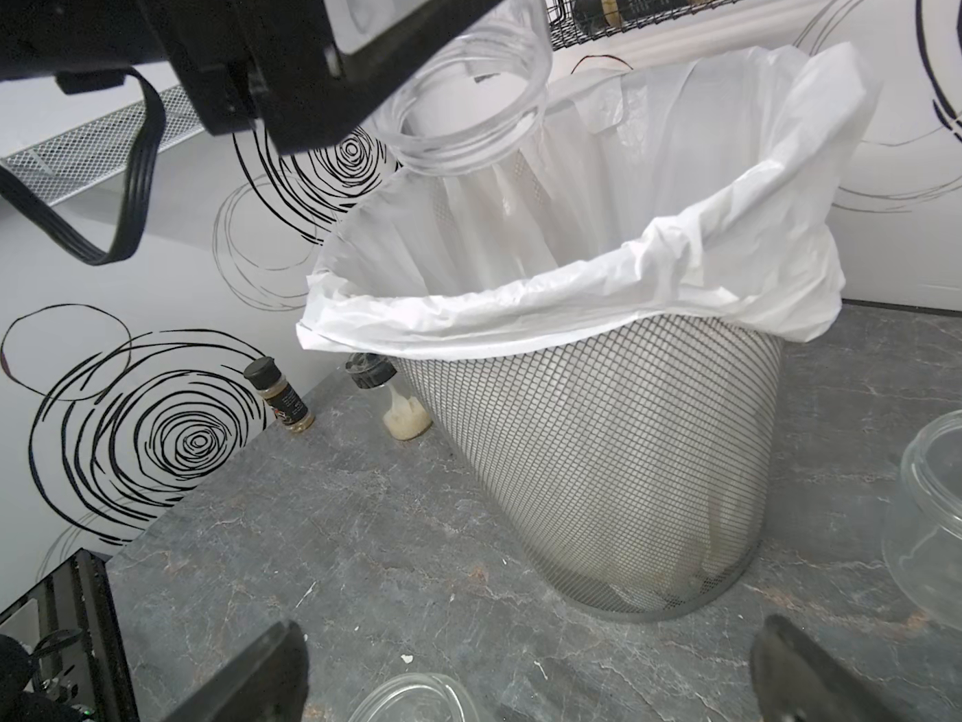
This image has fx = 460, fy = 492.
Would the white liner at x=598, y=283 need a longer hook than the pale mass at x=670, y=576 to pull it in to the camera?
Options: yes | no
no
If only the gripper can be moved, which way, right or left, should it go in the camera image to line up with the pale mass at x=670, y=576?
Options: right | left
right
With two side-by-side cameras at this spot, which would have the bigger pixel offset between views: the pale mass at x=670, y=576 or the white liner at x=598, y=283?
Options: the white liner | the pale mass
the white liner
